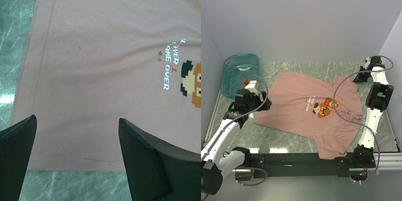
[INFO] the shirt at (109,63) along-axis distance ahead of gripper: 179 millimeters
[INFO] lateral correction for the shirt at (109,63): 54 millimeters to the right
